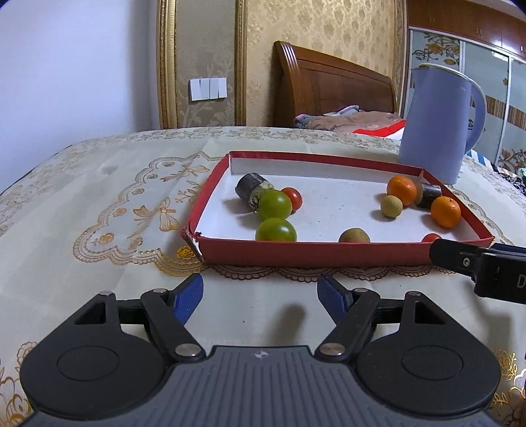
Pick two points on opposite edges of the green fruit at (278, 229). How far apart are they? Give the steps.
Physical size ≈ 3.1 cm
Endpoints: (257, 229), (295, 229)
Apparent size = 295 − 257 = 38 px
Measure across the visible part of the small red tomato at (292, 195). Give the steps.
Physical size ≈ 2.4 cm
Endpoints: (288, 187), (299, 207)
Apparent size = √((299 − 288)² + (207 − 187)²) = 23 px
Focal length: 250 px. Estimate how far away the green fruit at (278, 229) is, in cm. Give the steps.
Distance = focal length × physical size ÷ apparent size = 250 × 3.1 ÷ 38 = 20.4 cm
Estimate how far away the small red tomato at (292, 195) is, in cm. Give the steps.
Distance = focal length × physical size ÷ apparent size = 250 × 2.4 ÷ 23 = 26.1 cm
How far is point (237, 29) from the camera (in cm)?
81.4
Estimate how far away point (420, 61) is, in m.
2.37
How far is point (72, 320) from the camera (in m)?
0.06
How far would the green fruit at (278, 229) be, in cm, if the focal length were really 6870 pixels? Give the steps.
Distance = focal length × physical size ÷ apparent size = 6870 × 3.1 ÷ 38 = 560.4 cm
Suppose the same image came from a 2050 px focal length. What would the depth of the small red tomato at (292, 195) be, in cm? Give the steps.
Distance = focal length × physical size ÷ apparent size = 2050 × 2.4 ÷ 23 = 213.9 cm
